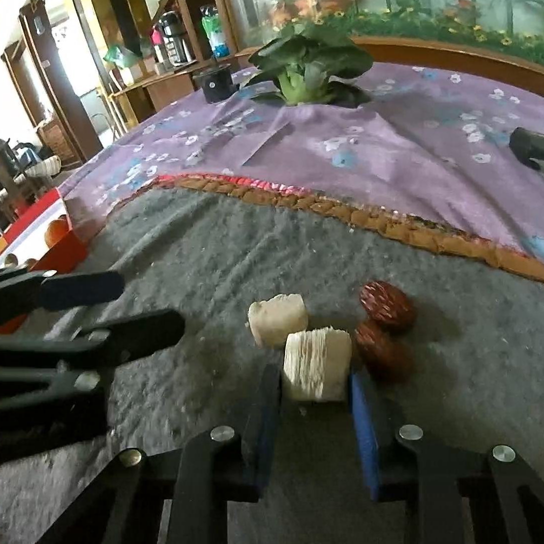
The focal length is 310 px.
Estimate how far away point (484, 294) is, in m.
0.14
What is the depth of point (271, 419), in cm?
8.8
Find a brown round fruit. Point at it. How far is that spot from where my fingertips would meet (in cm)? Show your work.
Where the fingertips would meet: at (312, 382), depth ≈ 12.9 cm
Brown round fruit: at (385, 303), depth ≈ 13.7 cm
Ahead = object depth - fingertip depth = 13.7 - 12.9 = 0.8 cm
Right of the fingertips ≈ 3.3 cm
Down from the fingertips ≈ -3.4 cm
Distance = sqrt(ahead^2 + right^2 + down^2) = sqrt(0.8^2 + 3.3^2 + (-3.4)^2) = 4.8 cm
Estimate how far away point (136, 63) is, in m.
1.30
